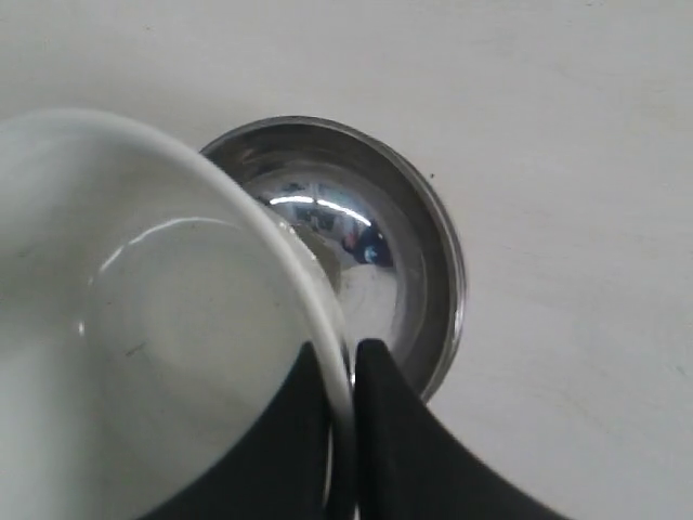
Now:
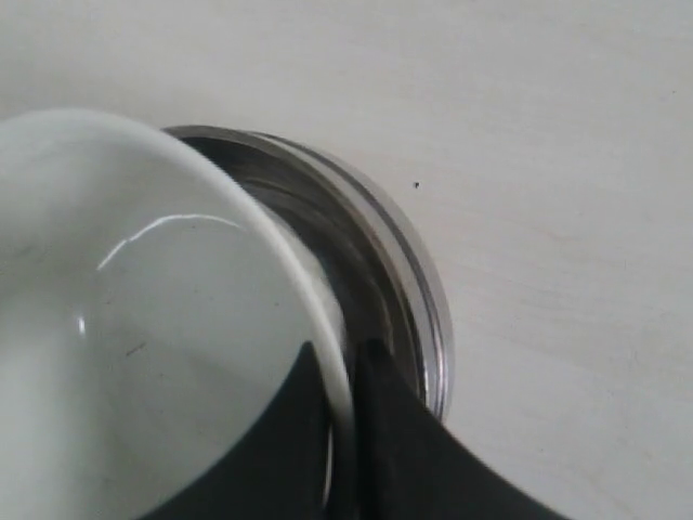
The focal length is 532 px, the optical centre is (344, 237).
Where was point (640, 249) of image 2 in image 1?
[607, 224]
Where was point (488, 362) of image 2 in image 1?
[495, 311]
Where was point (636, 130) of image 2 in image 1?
[603, 139]
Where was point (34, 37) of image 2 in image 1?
[127, 58]
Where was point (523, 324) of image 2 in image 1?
[521, 281]
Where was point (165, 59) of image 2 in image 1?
[241, 79]
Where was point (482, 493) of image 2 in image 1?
on the gripper
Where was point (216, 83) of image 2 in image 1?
[283, 99]
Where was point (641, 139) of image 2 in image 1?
[607, 145]
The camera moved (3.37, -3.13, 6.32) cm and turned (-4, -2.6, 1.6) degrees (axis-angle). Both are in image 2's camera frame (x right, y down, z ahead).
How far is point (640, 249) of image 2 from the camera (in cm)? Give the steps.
Match in image 1: (607, 224)
Lens distortion: small
Without the rotation = (607, 224) rotated by (4, 2.6, -1.6) degrees = (638, 178)
Disparity in y = 178 − 249 = -71 px
Pixels from centre = 178 − 237 = -59 px
Depth = (focal length × move down − pixels from centre × move ahead) / disparity = (532 × (-3.13) − (-59) × 6.32) / (-71) = (-1665.16 − (-372.88)) / (-71) = -1292.28 / (-71) = 18.2 cm
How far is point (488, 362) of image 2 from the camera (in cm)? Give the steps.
Match in image 1: (495, 311)
Lens distortion: small
Without the rotation = (495, 311) rotated by (4, 2.6, -1.6) degrees = (522, 270)
Disparity in y = 270 − 362 = -92 px
Pixels from centre = 270 − 237 = 33 px
Depth = (focal length × move down − pixels from centre × move ahead) / disparity = (532 × (-3.13) − 33 × 6.32) / (-92) = (-1665.16 − 208.56) / (-92) = -1873.72 / (-92) = 20.4 cm
